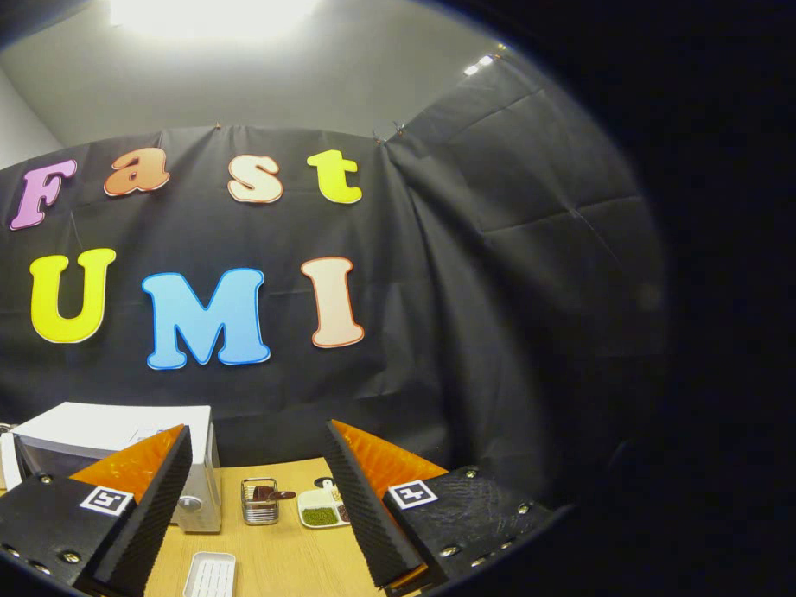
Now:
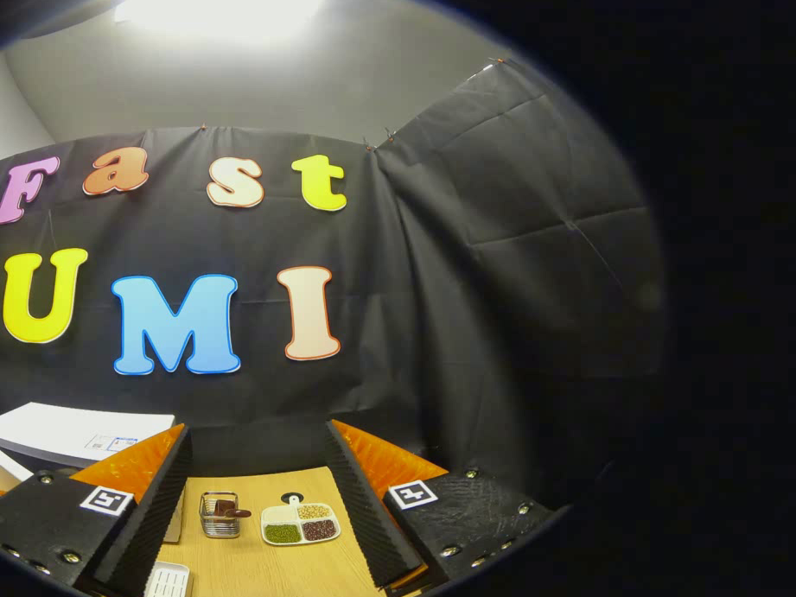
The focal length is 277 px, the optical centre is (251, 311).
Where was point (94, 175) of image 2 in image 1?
[114, 177]
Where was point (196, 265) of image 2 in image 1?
[223, 260]
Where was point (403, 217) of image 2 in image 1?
[416, 207]
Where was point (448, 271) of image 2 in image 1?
[462, 259]
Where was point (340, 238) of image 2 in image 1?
[358, 229]
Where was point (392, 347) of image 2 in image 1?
[413, 333]
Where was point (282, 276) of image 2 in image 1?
[305, 268]
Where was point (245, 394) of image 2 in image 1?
[276, 383]
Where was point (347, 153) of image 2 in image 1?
[358, 147]
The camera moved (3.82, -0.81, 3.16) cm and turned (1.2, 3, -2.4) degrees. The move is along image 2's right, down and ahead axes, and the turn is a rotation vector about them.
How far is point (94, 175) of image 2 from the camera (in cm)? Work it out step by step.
Same point in image 1: (114, 177)
Lens distortion: too large to triangulate
Depth by eye ≈ 68.2 cm
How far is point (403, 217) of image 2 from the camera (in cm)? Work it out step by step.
Same point in image 1: (416, 207)
Lens distortion: too large to triangulate
Depth by eye ≈ 80.4 cm
